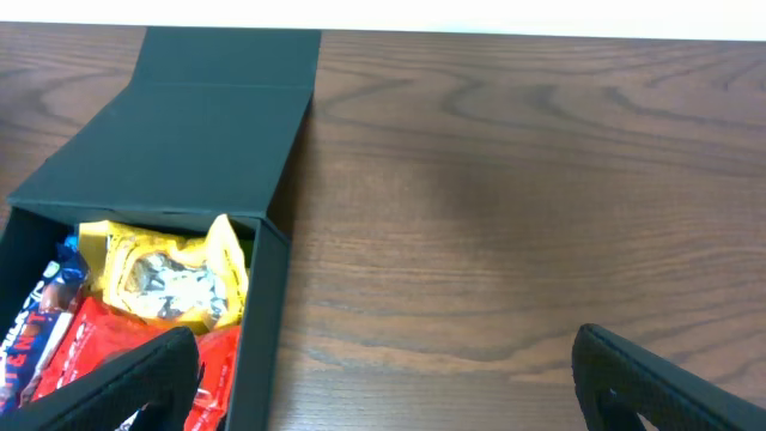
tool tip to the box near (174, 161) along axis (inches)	9.3
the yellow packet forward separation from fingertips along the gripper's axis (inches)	6.9
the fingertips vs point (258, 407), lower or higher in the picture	higher
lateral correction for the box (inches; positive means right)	-6.8
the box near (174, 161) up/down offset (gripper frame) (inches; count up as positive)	-0.9
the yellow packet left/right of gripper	left
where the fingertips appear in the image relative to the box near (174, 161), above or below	below
